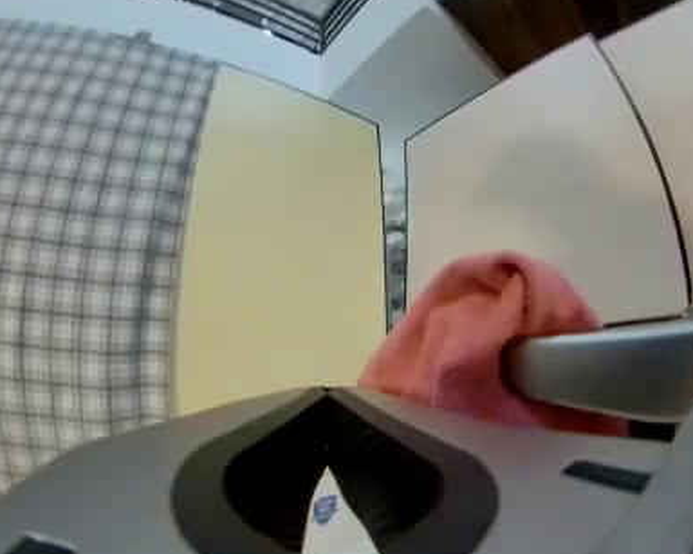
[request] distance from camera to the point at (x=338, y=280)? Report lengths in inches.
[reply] 32.0 inches
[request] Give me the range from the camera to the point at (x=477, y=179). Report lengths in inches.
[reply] 29.1 inches
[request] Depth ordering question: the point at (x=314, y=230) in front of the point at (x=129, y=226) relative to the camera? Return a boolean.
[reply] False
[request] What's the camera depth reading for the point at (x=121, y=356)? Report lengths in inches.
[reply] 18.1 inches
